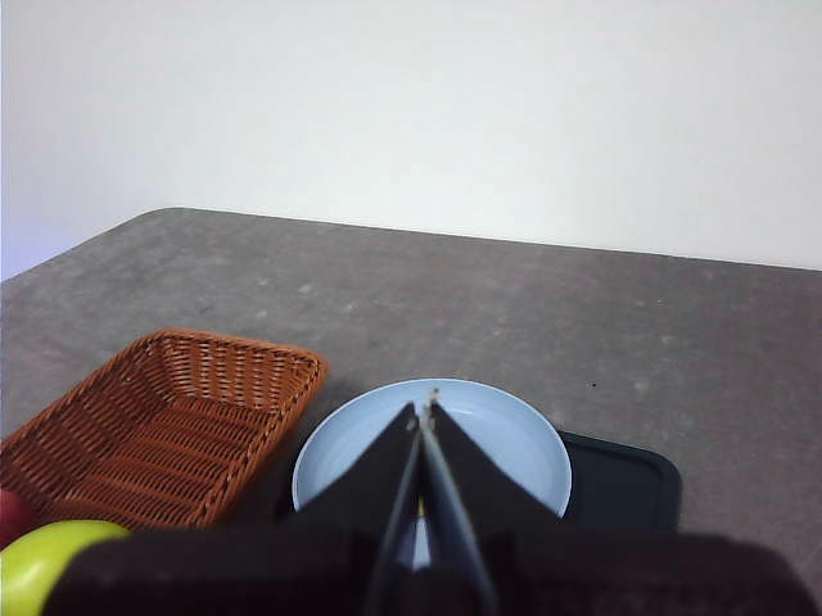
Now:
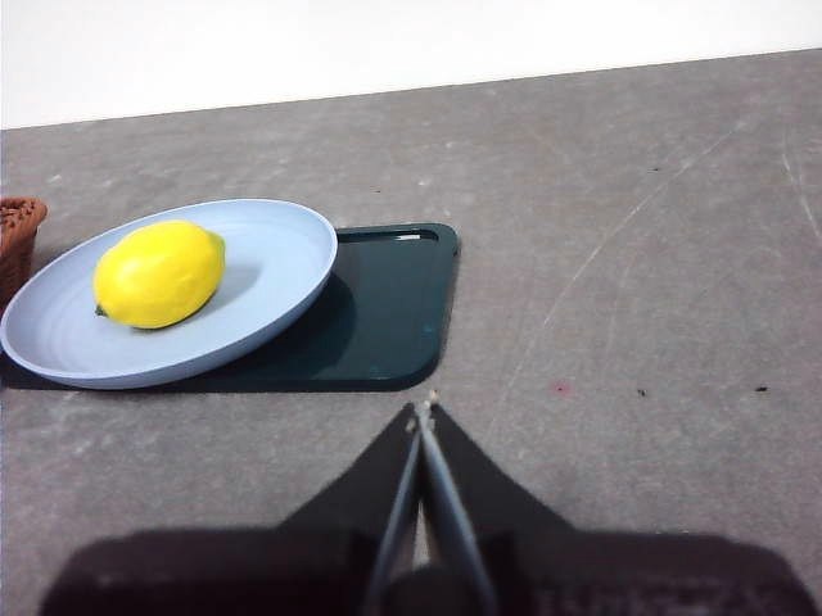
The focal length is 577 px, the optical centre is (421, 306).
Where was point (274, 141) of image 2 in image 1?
[492, 291]
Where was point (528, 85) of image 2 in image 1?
[749, 275]
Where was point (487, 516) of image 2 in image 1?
on the gripper
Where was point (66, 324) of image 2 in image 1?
hidden
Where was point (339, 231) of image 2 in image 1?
[561, 434]
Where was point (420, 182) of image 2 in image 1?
[636, 385]
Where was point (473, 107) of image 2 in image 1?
[689, 292]
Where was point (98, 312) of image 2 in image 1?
hidden
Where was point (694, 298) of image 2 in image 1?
out of view
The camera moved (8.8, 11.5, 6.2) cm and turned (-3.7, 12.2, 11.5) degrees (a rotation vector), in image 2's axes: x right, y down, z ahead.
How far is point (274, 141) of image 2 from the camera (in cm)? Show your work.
Same point in image 1: (492, 291)
Lens distortion: small
With the camera's turn undone = (492, 291) rotated by (3.7, -12.2, -11.5) degrees = (361, 252)
Shift in y = 252 - 141 = 111 px
Pixels from centre = 252 - 306 = -54 px
Depth = (focal length * move down - pixels from centre * move ahead) / shift = (577 * 11.5 - (-54) * 6.2) / 111 = (6635.5 - (-334.8)) / 111 = 6970.3 / 111 = 62.8 cm
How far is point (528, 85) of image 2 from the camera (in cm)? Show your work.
Same point in image 1: (749, 275)
Lens distortion: small
With the camera's turn undone = (749, 275) rotated by (3.7, -12.2, -11.5) degrees = (590, 194)
Shift in y = 194 - 85 = 109 px
Pixels from centre = 194 - 306 = -112 px
Depth = (focal length * move down - pixels from centre * move ahead) / shift = (577 * 11.5 - (-112) * 6.2) / 109 = (6635.5 - (-694.4)) / 109 = 7329.9 / 109 = 67.2 cm
